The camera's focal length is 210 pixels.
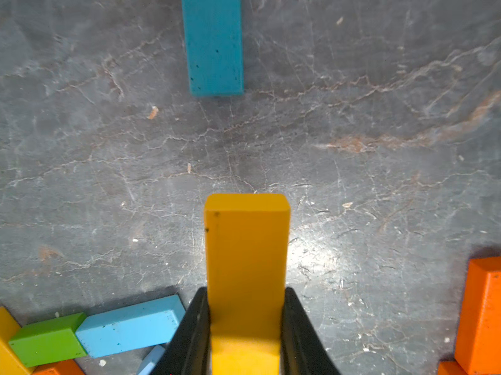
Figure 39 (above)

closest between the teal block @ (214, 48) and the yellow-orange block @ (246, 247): the yellow-orange block
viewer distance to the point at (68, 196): 5.8 inches
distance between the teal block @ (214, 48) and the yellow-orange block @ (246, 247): 3.7 inches
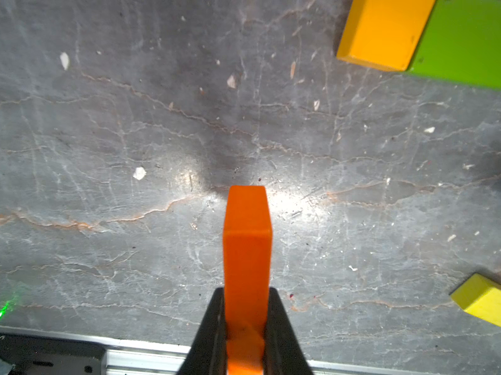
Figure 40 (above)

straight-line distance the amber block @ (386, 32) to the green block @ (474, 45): 1.7 inches
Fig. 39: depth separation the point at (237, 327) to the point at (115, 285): 3.5 inches
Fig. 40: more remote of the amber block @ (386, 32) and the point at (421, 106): the point at (421, 106)
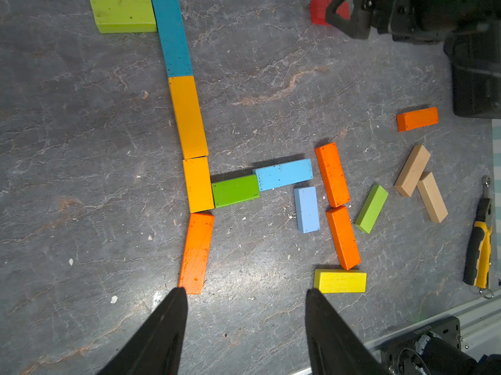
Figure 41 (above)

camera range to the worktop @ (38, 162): 8.1 inches
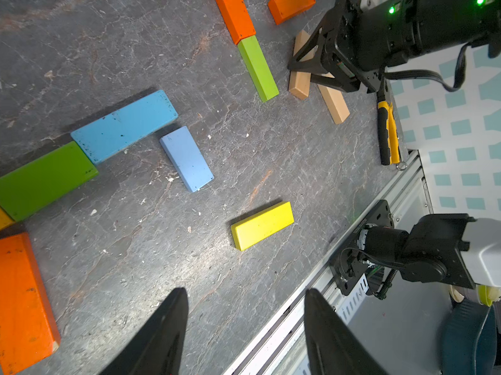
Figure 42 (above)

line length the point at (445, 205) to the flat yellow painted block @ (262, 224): 22.5 inches
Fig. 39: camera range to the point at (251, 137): 5.2 inches
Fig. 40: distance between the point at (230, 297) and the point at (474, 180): 6.8 inches
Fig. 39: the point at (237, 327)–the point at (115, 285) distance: 5.5 inches
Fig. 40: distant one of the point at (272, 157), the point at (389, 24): the point at (272, 157)
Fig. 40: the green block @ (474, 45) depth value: 3.7 inches
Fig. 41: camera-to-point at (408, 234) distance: 15.6 inches
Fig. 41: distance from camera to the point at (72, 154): 8.5 inches
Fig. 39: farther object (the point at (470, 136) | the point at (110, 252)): the point at (110, 252)
